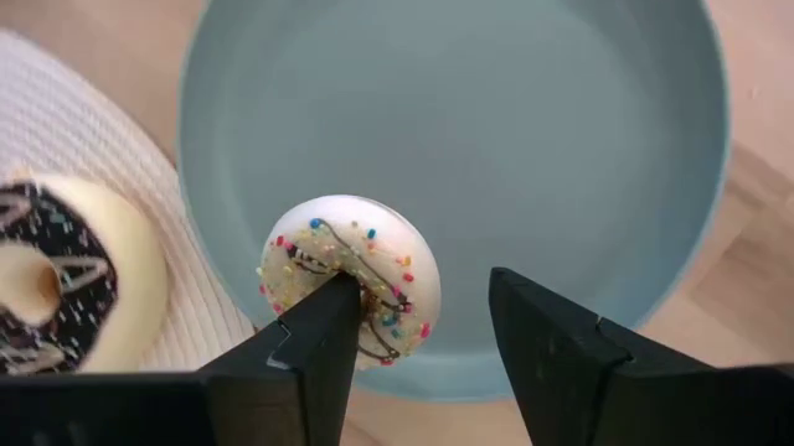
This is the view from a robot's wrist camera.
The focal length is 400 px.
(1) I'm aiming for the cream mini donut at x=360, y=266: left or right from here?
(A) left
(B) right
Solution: A
